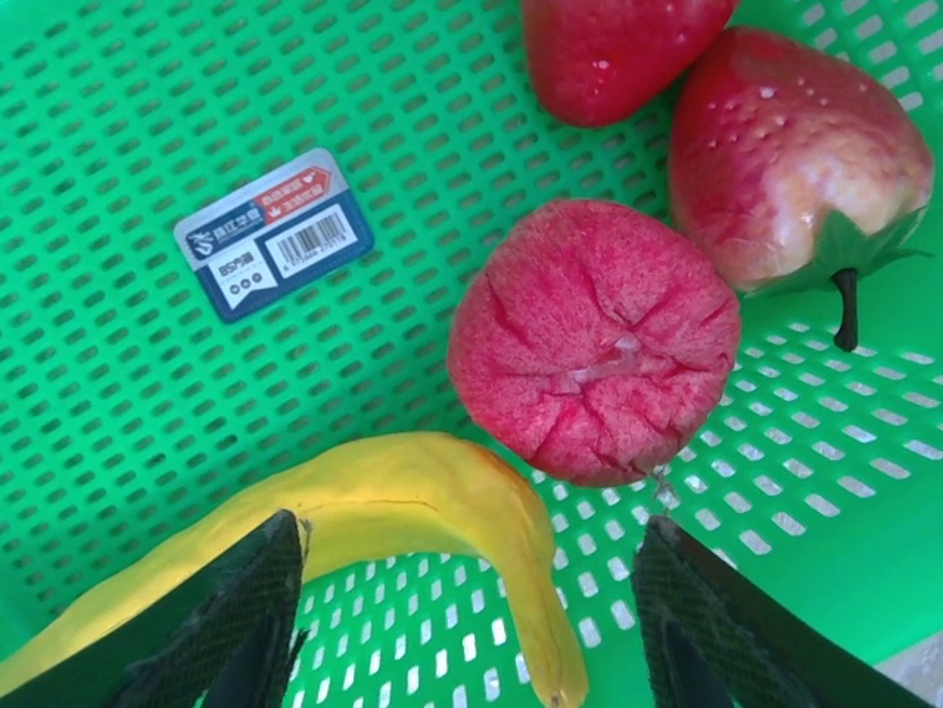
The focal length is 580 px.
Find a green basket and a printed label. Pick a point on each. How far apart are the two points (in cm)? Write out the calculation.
Green basket: at (145, 409), depth ≈ 18.6 cm
Printed label: at (292, 227), depth ≈ 17.9 cm
Difference in the image plane ≈ 7.6 cm
Depth difference = 18.6 − 17.9 = 0.7 cm
Straight-line distance = √(difference in the image plane² + depth difference²) = √(7.6² + 0.7²) = 7.6 cm
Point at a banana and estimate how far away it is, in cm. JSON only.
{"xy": [377, 497], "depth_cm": 14.6}
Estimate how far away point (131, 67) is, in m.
0.176
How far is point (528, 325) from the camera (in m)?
0.127
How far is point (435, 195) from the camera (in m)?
0.178
